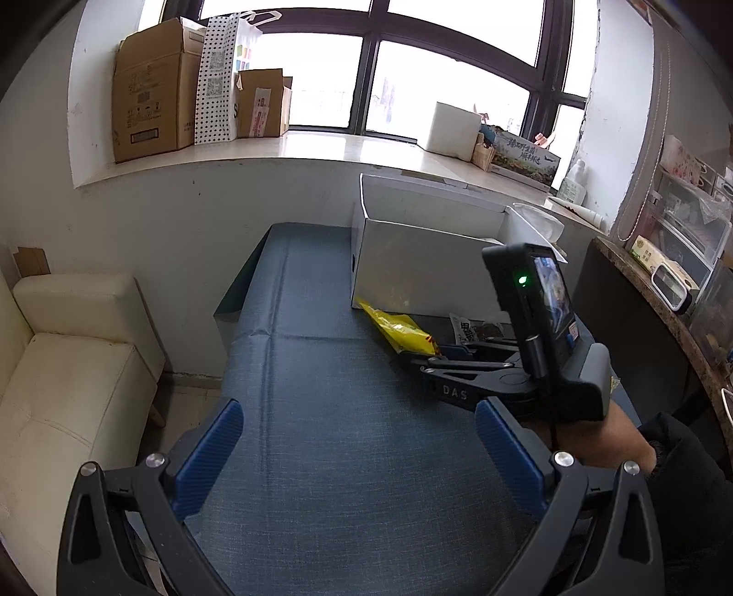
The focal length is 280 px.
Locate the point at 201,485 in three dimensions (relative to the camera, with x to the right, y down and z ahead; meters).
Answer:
(-0.051, 0.053, 0.067)

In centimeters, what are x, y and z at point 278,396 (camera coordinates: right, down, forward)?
(-7.7, 7.3, 24.6)

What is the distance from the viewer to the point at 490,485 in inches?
7.99

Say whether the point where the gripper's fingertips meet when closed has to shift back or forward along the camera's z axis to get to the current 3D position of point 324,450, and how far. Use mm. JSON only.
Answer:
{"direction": "forward", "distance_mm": 84}

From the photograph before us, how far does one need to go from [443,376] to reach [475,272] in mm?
177

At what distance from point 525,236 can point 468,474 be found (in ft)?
1.269

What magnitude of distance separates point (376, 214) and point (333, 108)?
0.680 m

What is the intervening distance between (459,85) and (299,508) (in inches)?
49.59

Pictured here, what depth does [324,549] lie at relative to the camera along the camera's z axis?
15.2 centimetres

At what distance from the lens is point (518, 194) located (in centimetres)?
55.5

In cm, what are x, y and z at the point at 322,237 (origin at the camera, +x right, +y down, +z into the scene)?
(-7.0, -14.2, 48.5)

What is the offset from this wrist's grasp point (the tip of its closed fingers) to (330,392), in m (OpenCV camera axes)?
(-0.029, 0.036, 0.128)

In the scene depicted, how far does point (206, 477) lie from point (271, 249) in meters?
0.414

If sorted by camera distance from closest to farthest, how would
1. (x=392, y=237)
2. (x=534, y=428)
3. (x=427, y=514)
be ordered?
(x=534, y=428), (x=427, y=514), (x=392, y=237)

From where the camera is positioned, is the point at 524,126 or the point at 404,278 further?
the point at 524,126

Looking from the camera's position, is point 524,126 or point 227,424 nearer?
point 227,424

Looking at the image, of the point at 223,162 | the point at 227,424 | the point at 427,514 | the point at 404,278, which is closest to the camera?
the point at 227,424

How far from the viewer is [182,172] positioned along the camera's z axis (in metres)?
0.406

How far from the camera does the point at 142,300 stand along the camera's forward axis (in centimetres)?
58.3

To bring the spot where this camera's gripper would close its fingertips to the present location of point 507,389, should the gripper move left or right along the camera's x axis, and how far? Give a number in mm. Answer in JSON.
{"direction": "right", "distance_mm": 88}

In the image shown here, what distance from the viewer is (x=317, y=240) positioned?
0.476 m

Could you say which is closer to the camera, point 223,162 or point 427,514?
point 427,514

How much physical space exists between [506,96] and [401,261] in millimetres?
1112

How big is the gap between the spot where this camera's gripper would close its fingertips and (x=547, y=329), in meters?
0.107

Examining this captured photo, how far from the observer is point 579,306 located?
30.25 inches

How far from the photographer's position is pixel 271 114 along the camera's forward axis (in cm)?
59.9

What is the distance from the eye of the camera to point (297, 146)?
0.534m
